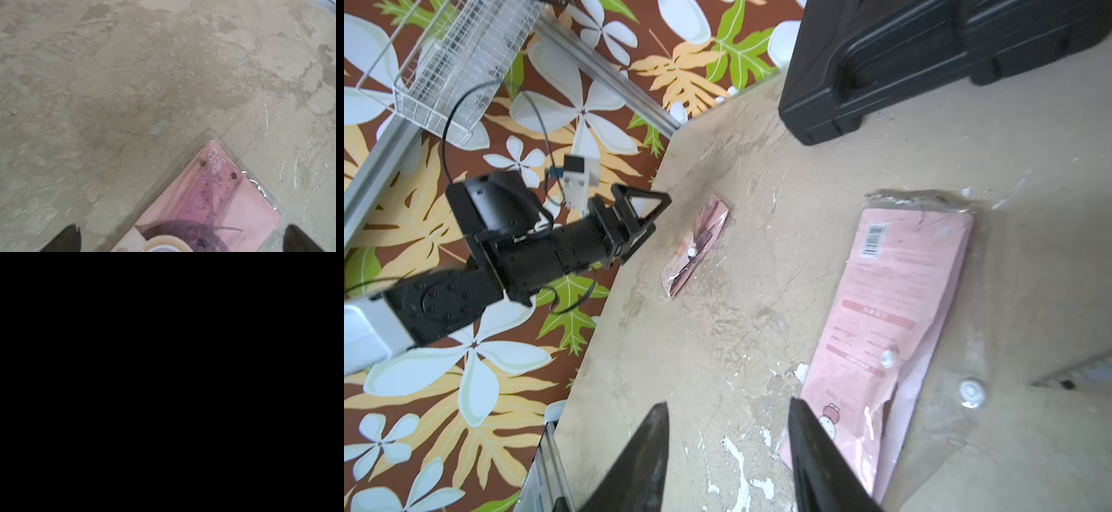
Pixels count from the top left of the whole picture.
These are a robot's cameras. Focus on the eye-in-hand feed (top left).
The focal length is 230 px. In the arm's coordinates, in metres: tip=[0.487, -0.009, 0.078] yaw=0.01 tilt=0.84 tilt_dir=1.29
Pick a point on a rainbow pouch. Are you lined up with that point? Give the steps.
Rainbow pouch: at (241, 228)
Where the gripper would land if lowered vertically: (155, 222)
Offset right in the image ≈ 0.066 m
Offset up in the image ≈ -0.006 m
Image right, in the arm's axes = (cos(yaw), sin(yaw)) = (cos(0.01), sin(0.01)) = (1.000, 0.010)
Image up, in the arm's axes = (-sin(yaw), cos(yaw)) = (-0.010, 1.000)
Move = offset right × image right + offset up × image up = 0.066 × (1.000, 0.010) + (-0.006) × (-0.010, 1.000) = (0.066, -0.005) m
Target = tip + move = (0.487, -0.009) + (0.066, -0.005) = (0.553, -0.014) m
Distance to move = √(0.066² + (-0.005)²) = 0.066 m
Lined up (within 0.02 m)? 0.066 ≥ 0.02, so no
